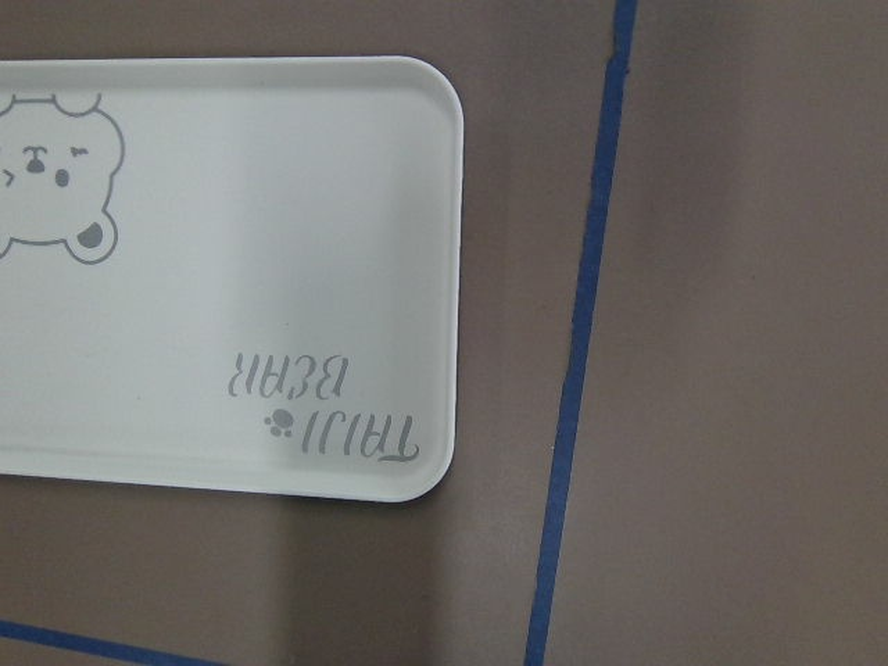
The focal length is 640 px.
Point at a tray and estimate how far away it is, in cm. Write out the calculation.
Position in the image: (229, 232)
Opposite edges: (231, 60), (231, 489)
Apparent span = 489 - 60 = 429 px
True span ~ 22.7 cm
Depth = focal length * true span / apparent span = 640 * 22.7 / 429 = 33.9 cm
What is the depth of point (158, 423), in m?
0.356
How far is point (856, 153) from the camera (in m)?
0.308
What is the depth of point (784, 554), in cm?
32.8
